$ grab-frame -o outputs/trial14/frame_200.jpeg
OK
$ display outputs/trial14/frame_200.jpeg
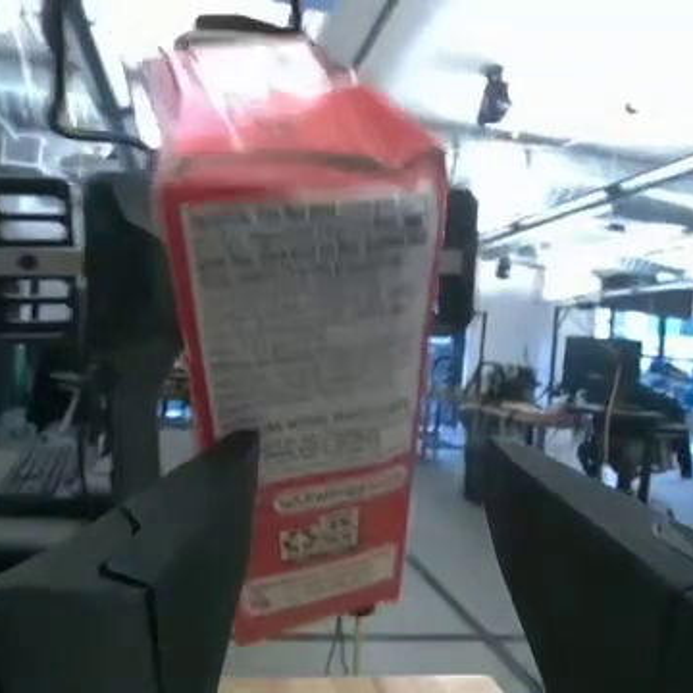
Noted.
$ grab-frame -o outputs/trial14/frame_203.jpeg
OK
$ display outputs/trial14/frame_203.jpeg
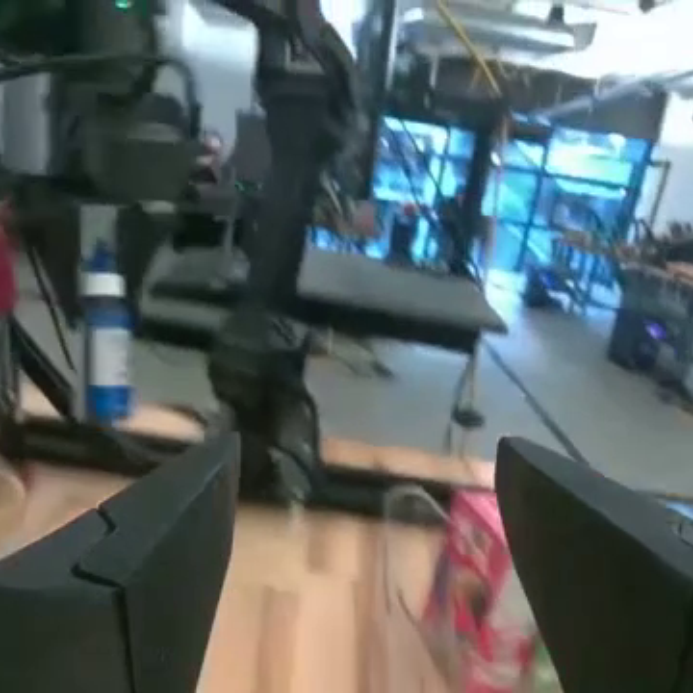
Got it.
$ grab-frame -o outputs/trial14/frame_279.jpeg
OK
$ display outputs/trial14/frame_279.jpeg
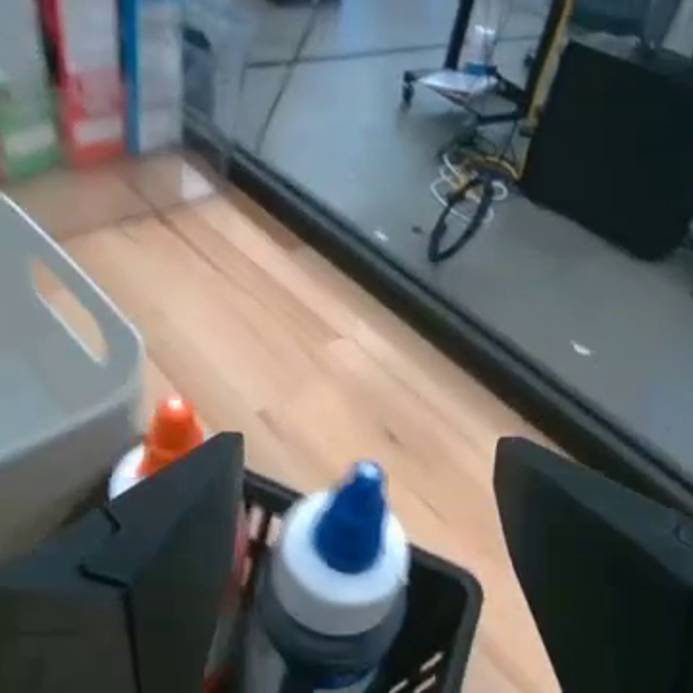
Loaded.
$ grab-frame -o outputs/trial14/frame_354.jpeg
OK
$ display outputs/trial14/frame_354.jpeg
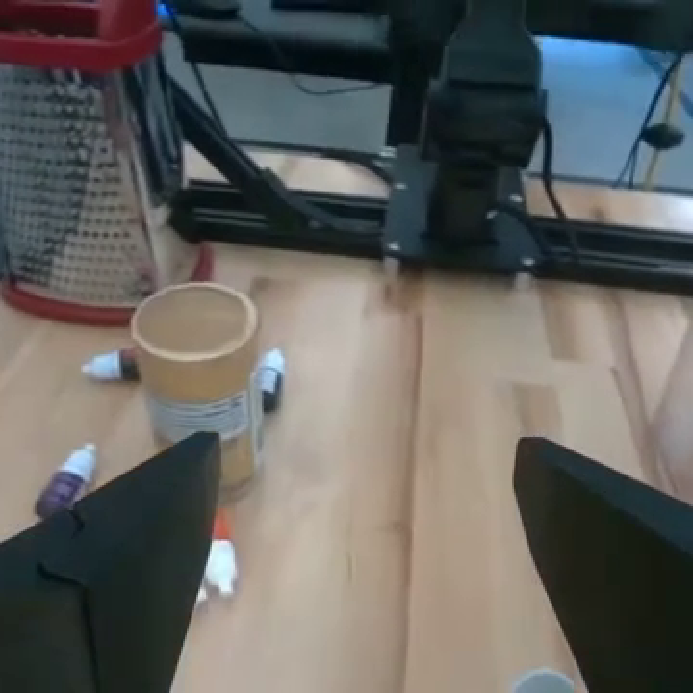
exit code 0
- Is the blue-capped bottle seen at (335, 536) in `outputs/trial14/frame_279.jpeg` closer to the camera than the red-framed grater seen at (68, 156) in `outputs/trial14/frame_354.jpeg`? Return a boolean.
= true
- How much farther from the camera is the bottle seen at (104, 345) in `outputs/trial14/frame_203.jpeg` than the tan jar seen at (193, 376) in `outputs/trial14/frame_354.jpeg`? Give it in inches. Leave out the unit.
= 4.4
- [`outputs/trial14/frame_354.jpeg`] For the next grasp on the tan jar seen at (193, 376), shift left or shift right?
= left
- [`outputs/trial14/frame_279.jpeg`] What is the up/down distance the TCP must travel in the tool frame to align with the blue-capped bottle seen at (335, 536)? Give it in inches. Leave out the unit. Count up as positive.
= -0.9
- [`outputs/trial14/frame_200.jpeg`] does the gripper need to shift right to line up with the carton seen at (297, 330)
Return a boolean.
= false
